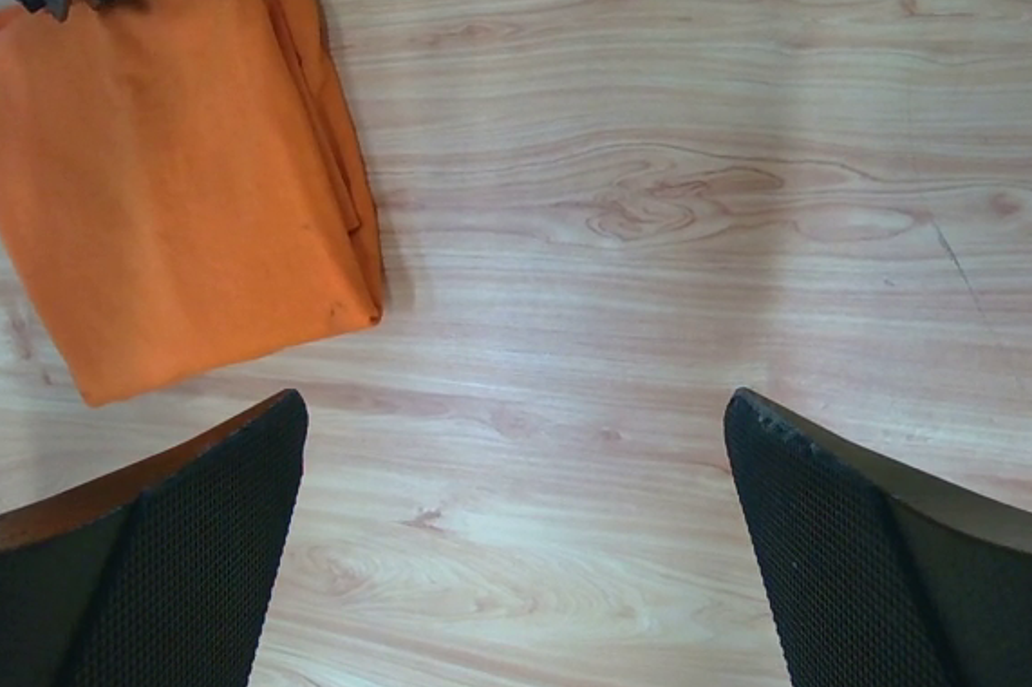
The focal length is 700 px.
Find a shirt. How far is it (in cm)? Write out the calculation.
Position in the image: (170, 190)
Edges: (118, 2), (225, 365)
Size in the image = √((225 − 118)² + (365 − 2)²) = 378 px
True size ≈ 17.4 cm
Distance = focal length × true size / size in the image = 700 × 17.4 / 378 = 32.2 cm
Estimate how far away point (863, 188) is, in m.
0.28
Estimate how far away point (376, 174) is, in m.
0.34
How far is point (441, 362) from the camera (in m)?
0.34
